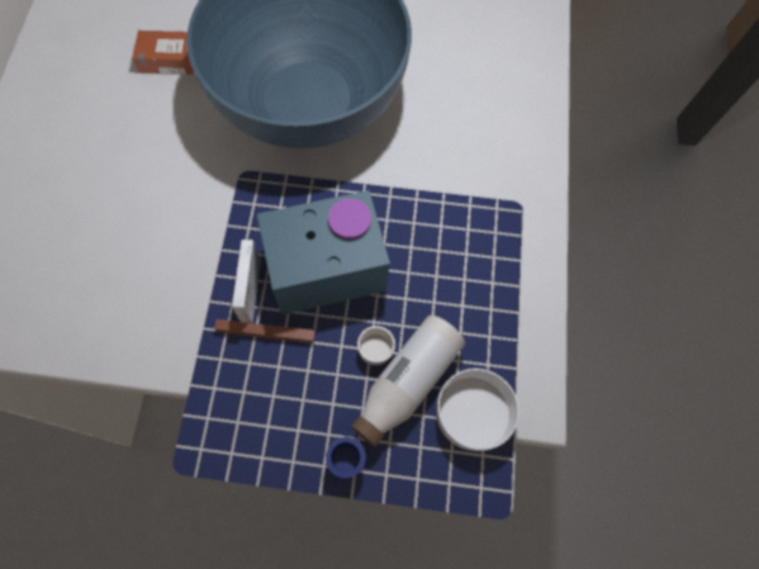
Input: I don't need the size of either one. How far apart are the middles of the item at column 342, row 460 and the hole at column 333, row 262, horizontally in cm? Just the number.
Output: 18.0
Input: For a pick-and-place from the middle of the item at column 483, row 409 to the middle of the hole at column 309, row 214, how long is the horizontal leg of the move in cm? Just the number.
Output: 24.9
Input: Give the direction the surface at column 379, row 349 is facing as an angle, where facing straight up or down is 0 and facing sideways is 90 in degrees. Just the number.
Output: 0
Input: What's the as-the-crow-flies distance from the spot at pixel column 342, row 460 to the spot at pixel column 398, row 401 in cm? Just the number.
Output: 8.4
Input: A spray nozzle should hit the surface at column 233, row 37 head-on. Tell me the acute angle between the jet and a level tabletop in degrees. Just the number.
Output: 34
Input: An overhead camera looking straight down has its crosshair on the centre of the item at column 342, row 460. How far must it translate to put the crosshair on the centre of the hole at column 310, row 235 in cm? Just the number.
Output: 21.2
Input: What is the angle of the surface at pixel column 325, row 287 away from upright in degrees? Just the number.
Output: 0
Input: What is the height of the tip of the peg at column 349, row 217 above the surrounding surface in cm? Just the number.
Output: 0.7
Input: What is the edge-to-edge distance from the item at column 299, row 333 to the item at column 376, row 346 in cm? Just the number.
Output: 4.8
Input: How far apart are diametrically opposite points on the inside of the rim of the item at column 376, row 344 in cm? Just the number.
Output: 3.4
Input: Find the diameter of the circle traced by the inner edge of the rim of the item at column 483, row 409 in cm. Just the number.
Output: 7.5
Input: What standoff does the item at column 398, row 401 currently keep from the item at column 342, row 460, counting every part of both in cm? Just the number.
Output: 0.7
